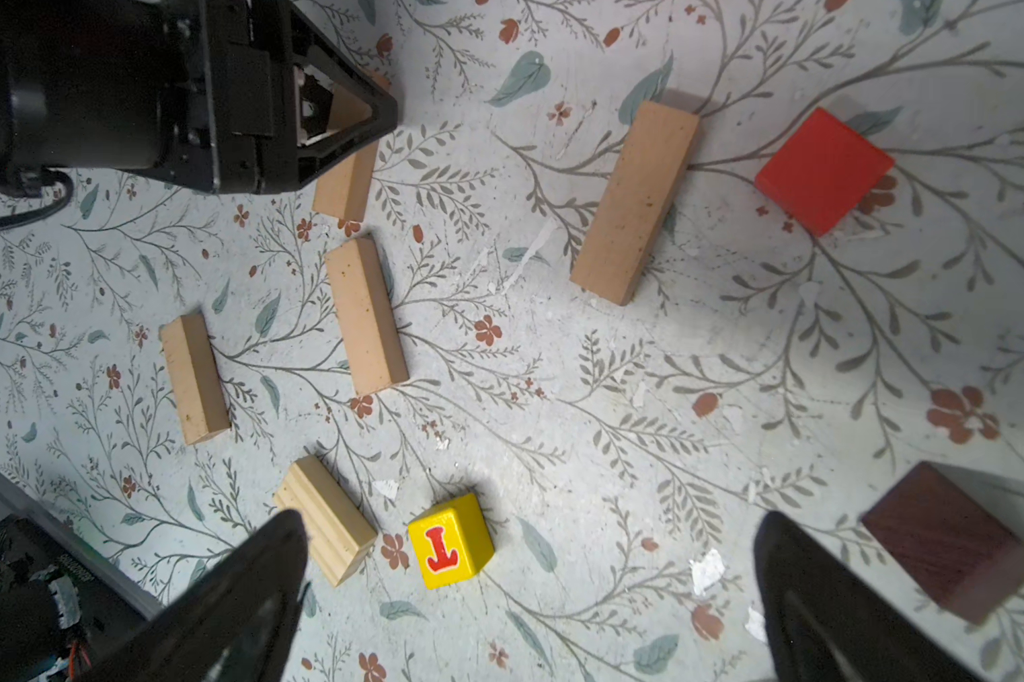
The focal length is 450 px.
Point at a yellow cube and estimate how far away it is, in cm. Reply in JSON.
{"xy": [451, 540], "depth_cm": 20.4}
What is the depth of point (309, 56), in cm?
17.9
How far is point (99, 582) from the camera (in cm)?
34.3
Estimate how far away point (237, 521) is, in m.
0.289
